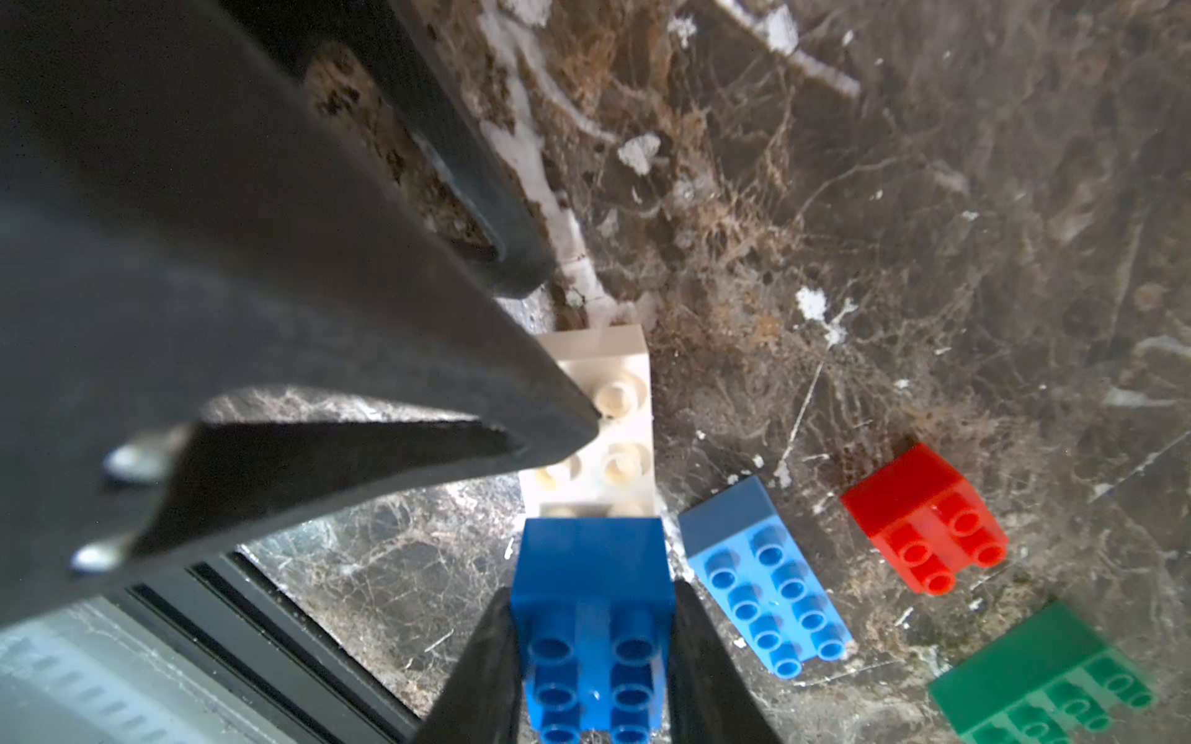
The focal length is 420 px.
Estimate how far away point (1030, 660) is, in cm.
16.5
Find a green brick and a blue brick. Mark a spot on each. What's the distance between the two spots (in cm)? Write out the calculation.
Green brick: at (1039, 686), depth ≈ 16.0 cm
Blue brick: at (746, 559), depth ≈ 13.3 cm
Difference across the image ≈ 13.5 cm
Depth difference = 16.0 - 13.3 = 2.7 cm
Distance = √(difference across the image² + depth difference²) = √(13.5² + 2.7²) = 13.8 cm
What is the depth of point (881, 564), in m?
0.160
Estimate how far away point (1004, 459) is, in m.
0.142
